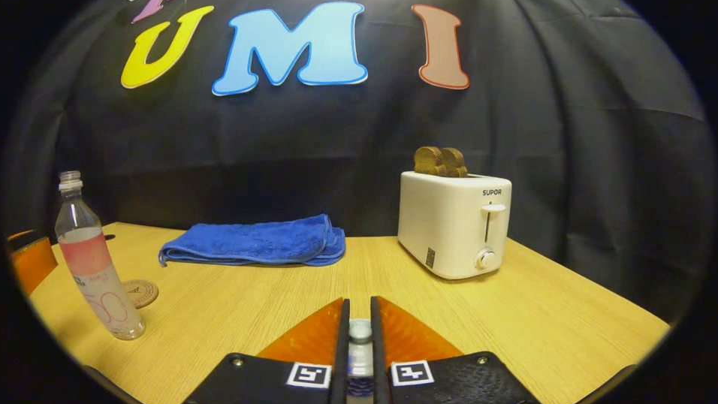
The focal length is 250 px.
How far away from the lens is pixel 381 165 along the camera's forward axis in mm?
512

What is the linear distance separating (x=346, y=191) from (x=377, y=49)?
382mm

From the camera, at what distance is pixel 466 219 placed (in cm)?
29.7

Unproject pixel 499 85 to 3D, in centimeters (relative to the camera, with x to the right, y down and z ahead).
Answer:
(38.5, -35.7, 50.5)

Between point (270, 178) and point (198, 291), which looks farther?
point (270, 178)

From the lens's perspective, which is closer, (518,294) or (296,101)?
(518,294)

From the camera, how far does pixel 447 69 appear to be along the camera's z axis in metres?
0.483

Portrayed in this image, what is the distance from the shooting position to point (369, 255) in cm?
44.5

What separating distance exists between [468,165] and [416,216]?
0.838 feet

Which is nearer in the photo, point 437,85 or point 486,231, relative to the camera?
point 486,231

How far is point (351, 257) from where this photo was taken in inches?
17.21

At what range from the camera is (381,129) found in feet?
1.616

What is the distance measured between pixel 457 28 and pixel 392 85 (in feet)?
1.058

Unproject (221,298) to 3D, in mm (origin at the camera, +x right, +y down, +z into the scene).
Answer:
(-186, 151, 266)

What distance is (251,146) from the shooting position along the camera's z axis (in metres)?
0.467

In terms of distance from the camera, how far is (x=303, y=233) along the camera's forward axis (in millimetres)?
447

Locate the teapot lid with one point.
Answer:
(360, 331)

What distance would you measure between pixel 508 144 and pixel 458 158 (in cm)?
29.2
